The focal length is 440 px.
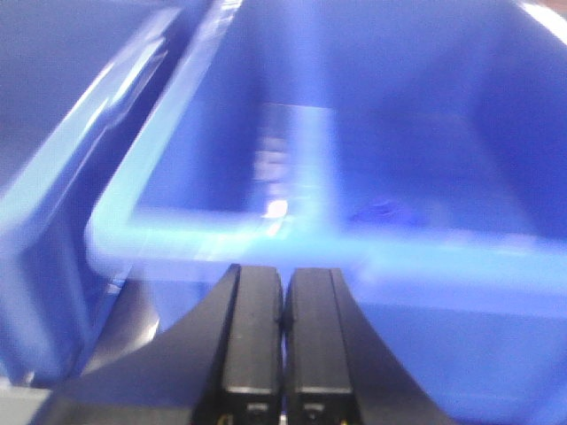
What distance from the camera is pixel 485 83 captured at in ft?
1.863

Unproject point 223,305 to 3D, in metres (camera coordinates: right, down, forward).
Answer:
(-0.011, 0.024, 0.095)

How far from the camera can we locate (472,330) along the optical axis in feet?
0.696

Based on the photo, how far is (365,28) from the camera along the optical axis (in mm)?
566

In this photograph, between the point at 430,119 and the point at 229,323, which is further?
the point at 430,119

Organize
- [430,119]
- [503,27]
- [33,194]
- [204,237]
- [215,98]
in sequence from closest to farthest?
[204,237], [33,194], [215,98], [503,27], [430,119]

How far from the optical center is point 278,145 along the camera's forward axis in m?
0.550

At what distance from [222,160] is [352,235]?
0.781ft

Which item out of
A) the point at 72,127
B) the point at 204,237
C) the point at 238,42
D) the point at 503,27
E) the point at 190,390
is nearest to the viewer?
the point at 190,390

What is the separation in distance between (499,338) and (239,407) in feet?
0.608

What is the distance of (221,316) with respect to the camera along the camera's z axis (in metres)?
0.090

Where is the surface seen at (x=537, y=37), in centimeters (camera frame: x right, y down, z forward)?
(27.6, -16.3, 46.3)

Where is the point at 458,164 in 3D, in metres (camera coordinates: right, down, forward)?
(0.223, -0.035, 0.533)

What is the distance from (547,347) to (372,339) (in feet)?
0.603

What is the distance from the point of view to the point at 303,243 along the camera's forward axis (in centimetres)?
18.9

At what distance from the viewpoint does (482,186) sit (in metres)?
0.499

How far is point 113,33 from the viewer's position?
46.7 centimetres

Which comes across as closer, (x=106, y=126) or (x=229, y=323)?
(x=229, y=323)

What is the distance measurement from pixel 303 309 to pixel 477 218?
412 millimetres

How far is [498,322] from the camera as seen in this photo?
207 millimetres

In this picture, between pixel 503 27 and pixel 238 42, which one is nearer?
pixel 238 42

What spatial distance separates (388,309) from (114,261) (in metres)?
0.125

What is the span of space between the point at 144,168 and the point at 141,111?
12.2 centimetres
